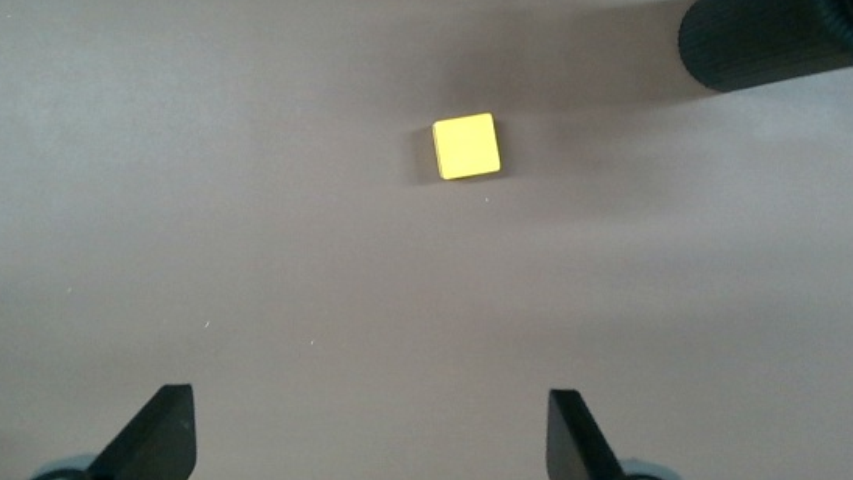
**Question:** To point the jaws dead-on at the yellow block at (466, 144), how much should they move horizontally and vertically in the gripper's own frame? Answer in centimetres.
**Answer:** right 5.6 centimetres and up 5.3 centimetres

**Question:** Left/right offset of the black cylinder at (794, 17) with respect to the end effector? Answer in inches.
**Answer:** right 10.1 inches

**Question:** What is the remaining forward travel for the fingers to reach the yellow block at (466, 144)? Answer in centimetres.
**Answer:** about 35.6 centimetres

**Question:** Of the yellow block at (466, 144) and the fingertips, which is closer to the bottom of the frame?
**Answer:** the fingertips

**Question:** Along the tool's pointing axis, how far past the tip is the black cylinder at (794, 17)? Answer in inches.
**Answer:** about 9.3 inches

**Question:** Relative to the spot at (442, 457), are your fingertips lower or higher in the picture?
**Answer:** higher

